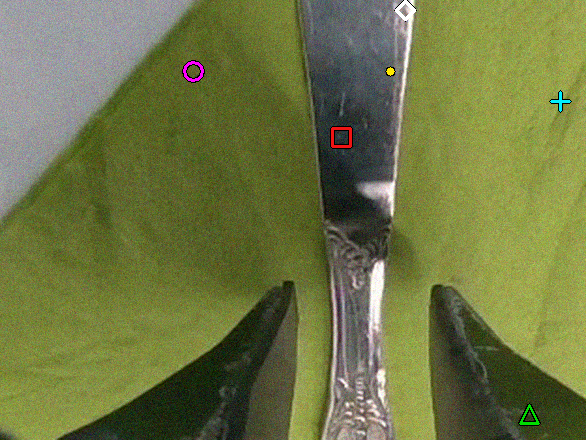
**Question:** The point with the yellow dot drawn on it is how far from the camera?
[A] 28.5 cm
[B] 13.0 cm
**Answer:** B

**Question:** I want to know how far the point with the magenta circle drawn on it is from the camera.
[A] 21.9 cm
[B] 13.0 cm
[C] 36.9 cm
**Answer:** B

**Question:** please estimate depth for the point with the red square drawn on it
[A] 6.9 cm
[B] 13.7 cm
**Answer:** B

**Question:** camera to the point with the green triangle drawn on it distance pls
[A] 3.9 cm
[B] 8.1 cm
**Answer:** B

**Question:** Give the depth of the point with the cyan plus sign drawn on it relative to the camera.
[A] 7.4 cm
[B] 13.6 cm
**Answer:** B

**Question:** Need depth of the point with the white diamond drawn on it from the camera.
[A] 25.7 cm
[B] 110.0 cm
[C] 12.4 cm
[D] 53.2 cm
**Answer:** C

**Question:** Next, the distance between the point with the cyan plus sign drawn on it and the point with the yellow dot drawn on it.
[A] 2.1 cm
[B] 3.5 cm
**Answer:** B

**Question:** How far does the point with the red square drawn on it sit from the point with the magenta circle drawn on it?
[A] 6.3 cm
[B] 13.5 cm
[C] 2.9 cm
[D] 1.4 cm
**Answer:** C

